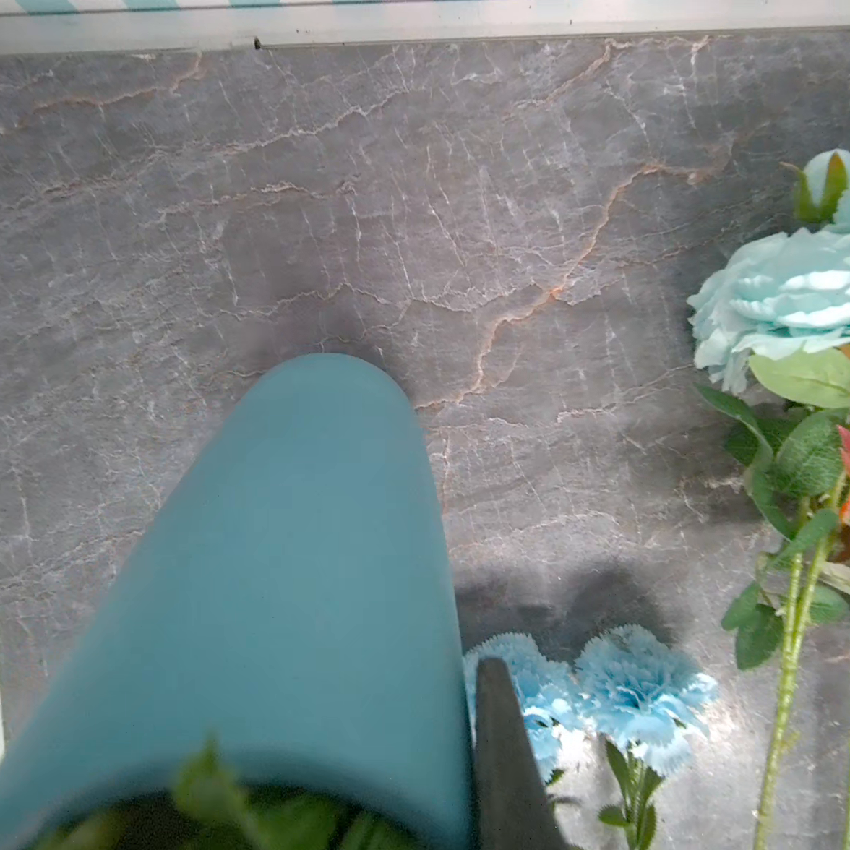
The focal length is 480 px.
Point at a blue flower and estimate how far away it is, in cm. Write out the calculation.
Pixel: (645, 691)
Opposite edges: (612, 740), (671, 650)
Size in pixels = sqrt((671 - 612)^2 + (740 - 650)^2) = 108 px
True size: about 5.4 cm
Depth = focal length * true size / size in pixels = 480 * 5.4 / 108 = 24.0 cm
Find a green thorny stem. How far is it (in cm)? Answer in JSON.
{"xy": [800, 580], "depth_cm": 22.8}
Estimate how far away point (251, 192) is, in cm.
26.9
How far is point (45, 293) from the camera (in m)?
0.274
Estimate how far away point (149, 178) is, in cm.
26.9
